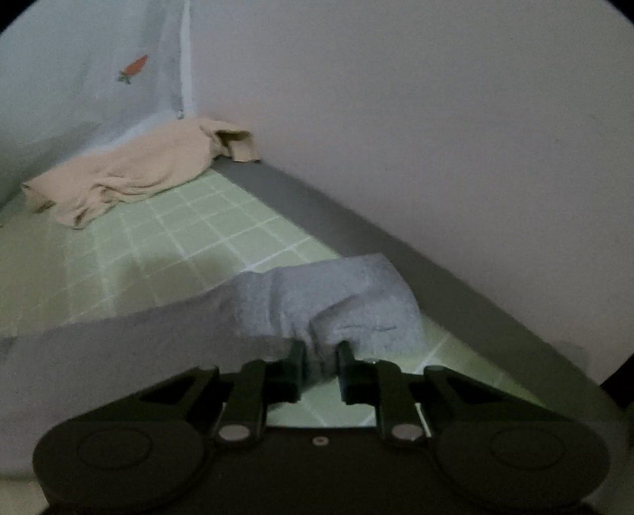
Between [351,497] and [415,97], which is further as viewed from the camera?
[415,97]

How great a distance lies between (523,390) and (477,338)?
5.1cm

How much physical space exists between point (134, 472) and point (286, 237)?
0.23 meters

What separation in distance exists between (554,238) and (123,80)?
0.64m

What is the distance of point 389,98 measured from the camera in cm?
20.5

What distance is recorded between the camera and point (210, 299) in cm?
19.5

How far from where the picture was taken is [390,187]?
0.25 meters

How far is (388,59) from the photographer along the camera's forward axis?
186mm

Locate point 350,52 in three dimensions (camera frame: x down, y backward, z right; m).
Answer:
(-0.196, -0.205, 0.023)

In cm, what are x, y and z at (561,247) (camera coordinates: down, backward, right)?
(-1.9, -15.3, 16.1)

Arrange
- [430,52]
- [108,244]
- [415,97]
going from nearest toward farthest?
1. [430,52]
2. [415,97]
3. [108,244]

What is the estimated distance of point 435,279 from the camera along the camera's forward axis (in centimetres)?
22.7

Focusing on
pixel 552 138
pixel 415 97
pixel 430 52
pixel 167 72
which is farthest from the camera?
pixel 167 72

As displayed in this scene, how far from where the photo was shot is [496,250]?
196mm

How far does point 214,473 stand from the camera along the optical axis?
42 mm

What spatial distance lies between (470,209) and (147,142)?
0.40 m

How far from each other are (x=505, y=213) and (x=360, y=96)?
0.507 ft

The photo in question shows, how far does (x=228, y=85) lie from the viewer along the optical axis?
35.8 centimetres

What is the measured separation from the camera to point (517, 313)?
19.7 centimetres

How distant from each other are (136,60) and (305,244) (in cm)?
48.5

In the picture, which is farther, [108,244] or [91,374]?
[108,244]

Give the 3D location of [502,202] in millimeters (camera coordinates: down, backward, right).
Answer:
(-51, -178, 126)

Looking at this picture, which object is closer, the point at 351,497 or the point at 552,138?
the point at 351,497
